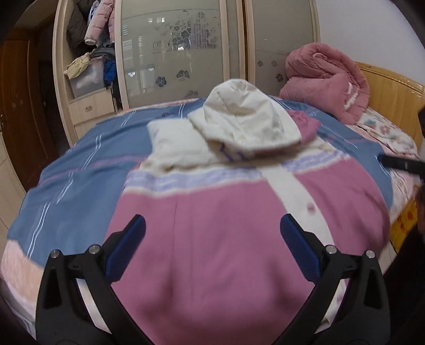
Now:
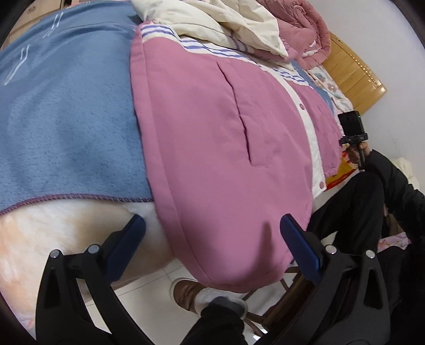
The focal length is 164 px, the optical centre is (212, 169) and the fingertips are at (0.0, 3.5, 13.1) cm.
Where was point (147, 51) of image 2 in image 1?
[117, 210]
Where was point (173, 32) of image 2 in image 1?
[148, 177]
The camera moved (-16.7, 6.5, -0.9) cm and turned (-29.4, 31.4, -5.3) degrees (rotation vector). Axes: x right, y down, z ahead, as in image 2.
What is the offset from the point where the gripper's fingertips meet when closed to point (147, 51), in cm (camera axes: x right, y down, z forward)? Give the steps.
In image 1: (117, 210)
Lens distortion: too large to triangulate
Estimated depth ≈ 11.5 cm
Right of the camera ≈ -6.1 cm
Down from the camera ≈ -11.0 cm
From the fingertips = (right, down, depth) - fingertips = (-6.1, -11.0, 11.5) - (0.0, 3.5, 13.1) = (-6.1, -14.5, -1.6) cm
If I closed now, would that point be between the fingertips? no
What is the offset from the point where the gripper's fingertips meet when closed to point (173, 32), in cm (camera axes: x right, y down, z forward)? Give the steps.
In image 1: (148, 177)
Lens distortion: noticeable, but triangulation still works here
Corrected for the turn = (148, 177) rotated by (29.4, -31.4, 5.3) degrees = (-32, 41)
Shift in x = -32 - 173 = -205 px
Pixels from centre = -32 - 212 = -244 px
Depth = (focal length · move right - pixels from centre · move ahead) / shift = (164 · (-16.7) - (-244) · (-0.9)) / (-205) = (-2738.8 - 219.6) / (-205) = -2958.4 / (-205) = 14.4 cm
Right of the camera ≈ -4.8 cm
Down from the camera ≈ -16.8 cm
From the fingertips = (right, down, depth) - fingertips = (-4.8, -16.8, 14.4) - (0.0, 3.5, 13.1) = (-4.8, -20.3, 1.3) cm
If I closed now, would that point be between the fingertips? no
